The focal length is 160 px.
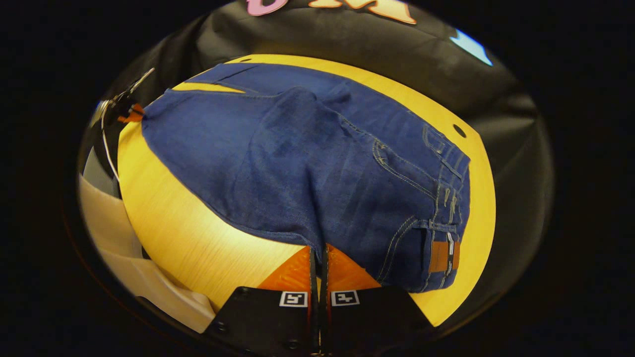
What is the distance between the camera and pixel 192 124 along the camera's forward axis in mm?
195

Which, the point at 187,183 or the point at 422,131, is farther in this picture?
the point at 422,131

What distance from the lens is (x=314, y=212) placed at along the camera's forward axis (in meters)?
0.15

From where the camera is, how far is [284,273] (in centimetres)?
8.4

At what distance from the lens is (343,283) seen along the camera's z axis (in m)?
0.07

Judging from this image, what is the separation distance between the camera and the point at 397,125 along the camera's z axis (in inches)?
8.69

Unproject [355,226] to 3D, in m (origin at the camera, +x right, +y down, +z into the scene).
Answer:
(0.036, 0.048, 0.143)

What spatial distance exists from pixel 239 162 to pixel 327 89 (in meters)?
0.22

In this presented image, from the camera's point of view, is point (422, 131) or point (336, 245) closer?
point (336, 245)

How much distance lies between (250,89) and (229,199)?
264 millimetres

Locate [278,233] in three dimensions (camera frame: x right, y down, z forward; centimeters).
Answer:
(-3.7, 5.5, 14.0)

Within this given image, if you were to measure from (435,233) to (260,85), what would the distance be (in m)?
0.41

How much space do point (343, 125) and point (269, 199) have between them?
143 mm

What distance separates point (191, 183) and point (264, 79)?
294mm

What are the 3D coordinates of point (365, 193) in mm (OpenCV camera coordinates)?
(49, 13, 158)

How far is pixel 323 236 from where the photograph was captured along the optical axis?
0.455ft

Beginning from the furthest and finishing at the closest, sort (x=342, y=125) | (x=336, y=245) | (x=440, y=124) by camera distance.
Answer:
(x=440, y=124) → (x=342, y=125) → (x=336, y=245)

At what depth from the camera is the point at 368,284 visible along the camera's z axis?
7.0cm

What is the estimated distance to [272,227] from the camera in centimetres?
14.1

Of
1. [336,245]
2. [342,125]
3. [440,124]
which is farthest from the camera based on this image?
[440,124]

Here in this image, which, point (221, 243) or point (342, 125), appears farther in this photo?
point (342, 125)

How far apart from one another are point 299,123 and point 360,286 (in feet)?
0.67

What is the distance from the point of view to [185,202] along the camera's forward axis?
155 millimetres
